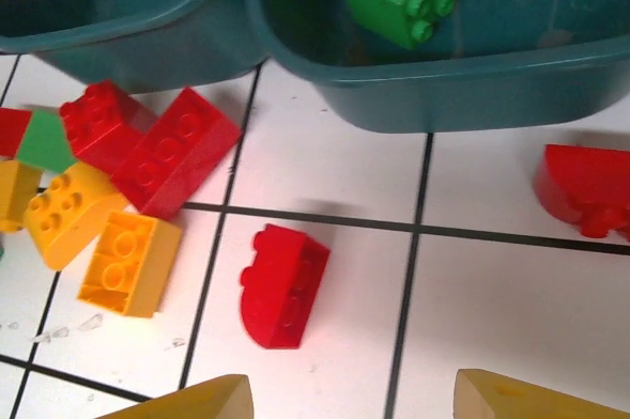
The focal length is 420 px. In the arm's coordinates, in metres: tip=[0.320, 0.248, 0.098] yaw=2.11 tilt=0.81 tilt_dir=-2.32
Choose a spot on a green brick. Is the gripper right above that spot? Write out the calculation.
Green brick: pixel (400, 10)
Where the gripper would land: (411, 384)
Offset right in the picture: about 0.012 m, ignoring height (the point only appears left of the landing spot because of the viewpoint)
Offset up in the picture: about 0.152 m
Picture right, in the arm's axes = (cos(yaw), sin(yaw)) = (cos(2.11), sin(2.11)) = (-0.513, 0.858)
Picture up, in the arm's axes = (-sin(yaw), cos(yaw)) = (-0.858, -0.513)
Move = offset right * picture right + offset up * picture up = 0.012 * (-0.513, 0.858) + 0.152 * (-0.858, -0.513) = (-0.137, -0.068) m
Target = tip + move = (0.320, 0.248) + (-0.137, -0.068) = (0.183, 0.180) m
Length of the move = sqrt((-0.137)^2 + (-0.068)^2) = 0.153 m
Lined up (within 0.02 m)? 0.153 >= 0.02, so no
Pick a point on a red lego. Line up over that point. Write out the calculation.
Red lego: pixel (281, 280)
Where the gripper would land: (411, 384)
Offset right in the picture: about -0.043 m
Offset up in the picture: about 0.040 m
Picture right, in the arm's axes = (cos(yaw), sin(yaw)) = (cos(2.11), sin(2.11)) = (-0.513, 0.858)
Picture up, in the arm's axes = (-sin(yaw), cos(yaw)) = (-0.858, -0.513)
Move = offset right * picture right + offset up * picture up = -0.043 * (-0.513, 0.858) + 0.040 * (-0.858, -0.513) = (-0.012, -0.057) m
Target = tip + move = (0.320, 0.248) + (-0.012, -0.057) = (0.308, 0.191) m
Length of the move = sqrt((-0.012)^2 + (-0.057)^2) = 0.058 m
Already lined up (within 0.02 m)? 0.058 >= 0.02, so no
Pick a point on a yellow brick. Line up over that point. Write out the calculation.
Yellow brick: pixel (65, 216)
Where the gripper would land: (411, 384)
Offset right in the picture: about -0.175 m
Offset up in the picture: about 0.086 m
Picture right, in the arm's axes = (cos(yaw), sin(yaw)) = (cos(2.11), sin(2.11)) = (-0.513, 0.858)
Picture up, in the arm's axes = (-sin(yaw), cos(yaw)) = (-0.858, -0.513)
Move = offset right * picture right + offset up * picture up = -0.175 * (-0.513, 0.858) + 0.086 * (-0.858, -0.513) = (0.016, -0.194) m
Target = tip + move = (0.320, 0.248) + (0.016, -0.194) = (0.336, 0.054) m
Length of the move = sqrt(0.016^2 + (-0.194)^2) = 0.195 m
Already lined up (within 0.02 m)? 0.195 >= 0.02, so no
